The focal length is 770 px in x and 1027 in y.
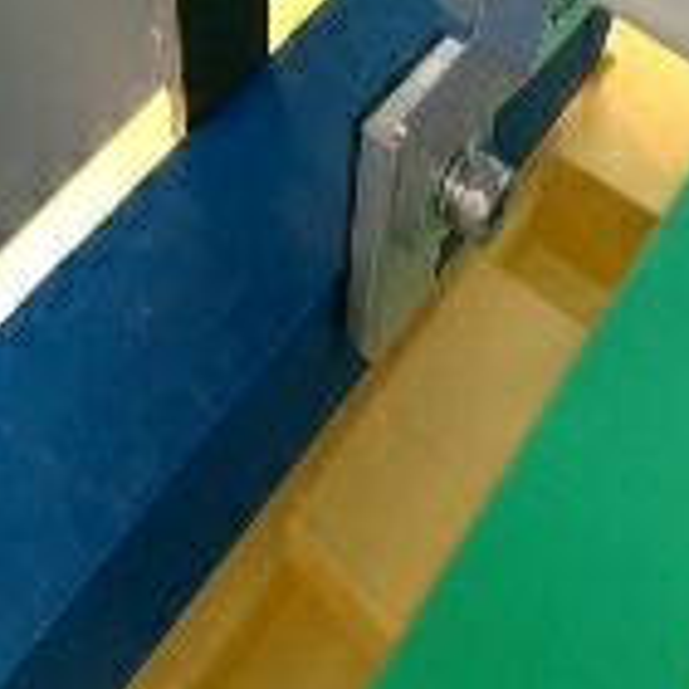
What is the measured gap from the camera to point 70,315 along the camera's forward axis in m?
0.133

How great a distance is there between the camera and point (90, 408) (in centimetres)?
12.4

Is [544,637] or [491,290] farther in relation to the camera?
[491,290]

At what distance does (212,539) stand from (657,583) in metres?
0.074

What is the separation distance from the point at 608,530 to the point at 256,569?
0.072 meters

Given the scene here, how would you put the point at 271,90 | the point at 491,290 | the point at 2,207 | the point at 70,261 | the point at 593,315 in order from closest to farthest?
the point at 70,261
the point at 271,90
the point at 491,290
the point at 593,315
the point at 2,207

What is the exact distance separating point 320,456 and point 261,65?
2.53 inches

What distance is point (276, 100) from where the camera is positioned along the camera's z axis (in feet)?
0.525

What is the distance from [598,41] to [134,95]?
17.9cm

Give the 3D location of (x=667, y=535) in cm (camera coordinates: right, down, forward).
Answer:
(5.0, 2.3, 12.5)

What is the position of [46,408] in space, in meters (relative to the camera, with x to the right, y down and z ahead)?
(-0.050, 0.008, 0.124)

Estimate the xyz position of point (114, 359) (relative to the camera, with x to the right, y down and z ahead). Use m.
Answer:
(-0.040, 0.002, 0.129)

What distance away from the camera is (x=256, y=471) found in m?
0.143

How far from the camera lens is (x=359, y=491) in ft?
0.526

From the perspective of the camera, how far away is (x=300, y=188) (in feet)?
0.490

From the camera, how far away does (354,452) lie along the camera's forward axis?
16.5cm

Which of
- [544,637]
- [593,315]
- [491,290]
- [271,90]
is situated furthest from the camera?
[593,315]

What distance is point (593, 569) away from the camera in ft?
0.404

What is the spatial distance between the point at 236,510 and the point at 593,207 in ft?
0.376

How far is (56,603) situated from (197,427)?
0.031m

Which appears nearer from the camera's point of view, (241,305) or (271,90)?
(241,305)

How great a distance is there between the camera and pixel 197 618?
0.155m
